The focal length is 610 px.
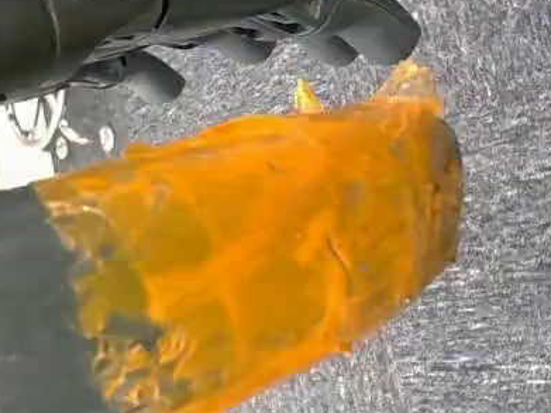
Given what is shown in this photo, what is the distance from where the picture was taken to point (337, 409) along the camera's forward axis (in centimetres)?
78.2

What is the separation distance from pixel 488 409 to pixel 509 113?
0.305m

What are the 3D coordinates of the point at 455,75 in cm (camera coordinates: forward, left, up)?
(64.3, -18.6, 13.5)

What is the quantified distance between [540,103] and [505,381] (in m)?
0.278

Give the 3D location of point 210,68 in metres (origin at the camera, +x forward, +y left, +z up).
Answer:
(0.899, 0.096, 0.202)

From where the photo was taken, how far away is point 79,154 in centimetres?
117.3

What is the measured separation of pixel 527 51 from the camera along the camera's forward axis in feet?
1.935

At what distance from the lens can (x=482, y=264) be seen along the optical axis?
63.6cm

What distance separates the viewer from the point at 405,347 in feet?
2.325

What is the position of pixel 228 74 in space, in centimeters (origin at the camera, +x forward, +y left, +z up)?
(87.2, 6.7, 18.8)

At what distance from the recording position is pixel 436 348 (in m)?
0.679

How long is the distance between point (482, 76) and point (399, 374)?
0.344 metres

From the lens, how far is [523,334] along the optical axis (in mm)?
609

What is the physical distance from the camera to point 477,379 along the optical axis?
25.50 inches

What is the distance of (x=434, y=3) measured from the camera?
2.152 feet
